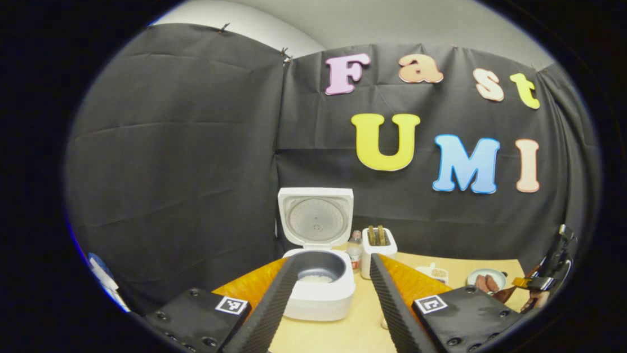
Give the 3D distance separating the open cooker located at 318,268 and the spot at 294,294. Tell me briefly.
It's about 278 millimeters.

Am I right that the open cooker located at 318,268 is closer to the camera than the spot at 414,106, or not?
yes

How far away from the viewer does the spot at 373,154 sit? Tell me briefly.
It's roughly 938 millimeters from the lens.

